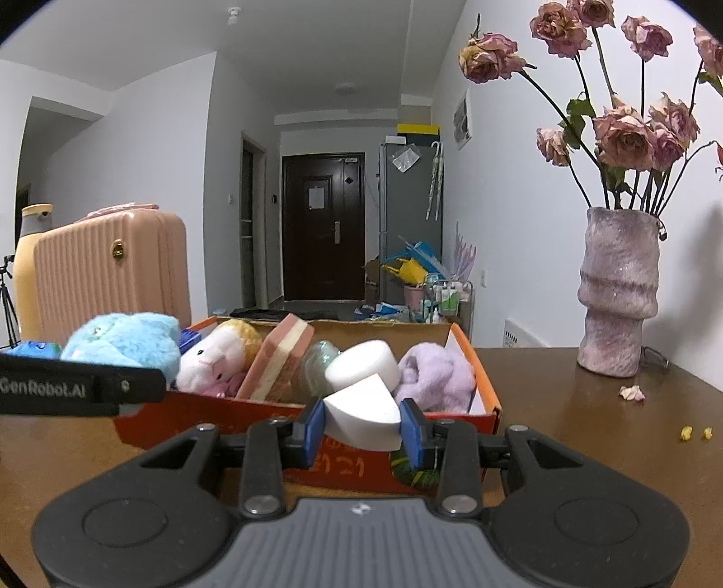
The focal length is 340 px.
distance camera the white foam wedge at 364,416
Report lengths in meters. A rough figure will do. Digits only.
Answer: 0.14
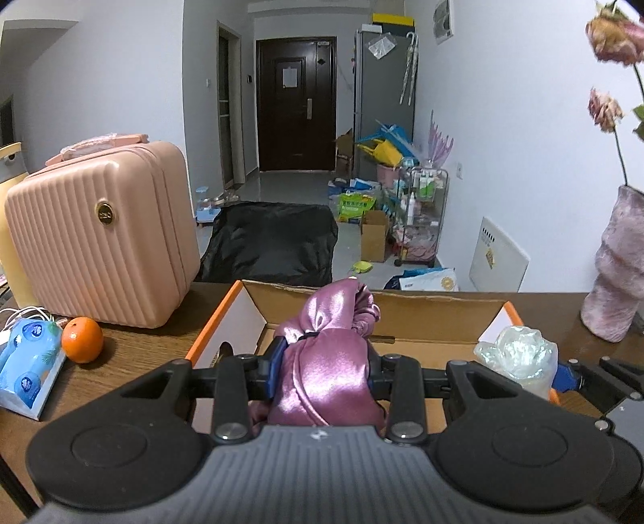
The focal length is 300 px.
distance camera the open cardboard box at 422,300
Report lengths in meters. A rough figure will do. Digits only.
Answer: 0.33
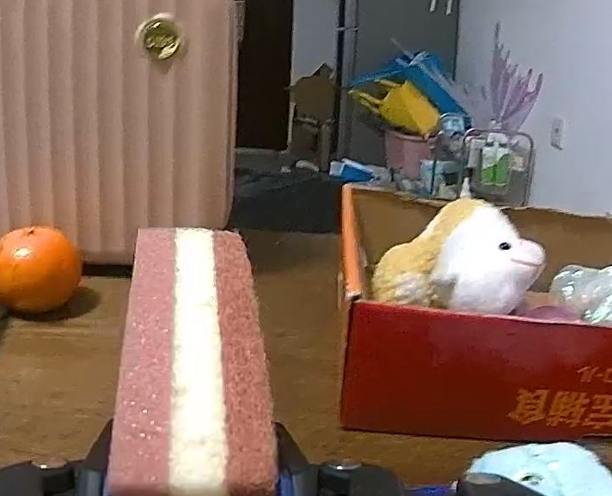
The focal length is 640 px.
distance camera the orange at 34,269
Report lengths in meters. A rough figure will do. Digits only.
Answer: 0.38
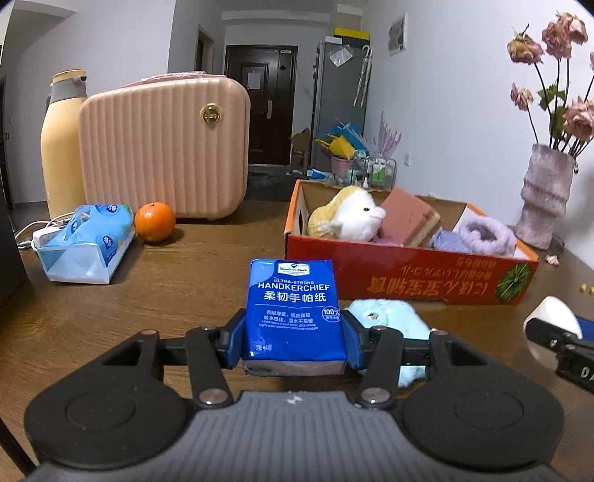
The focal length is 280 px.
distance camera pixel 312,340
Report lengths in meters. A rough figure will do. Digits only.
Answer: 0.13
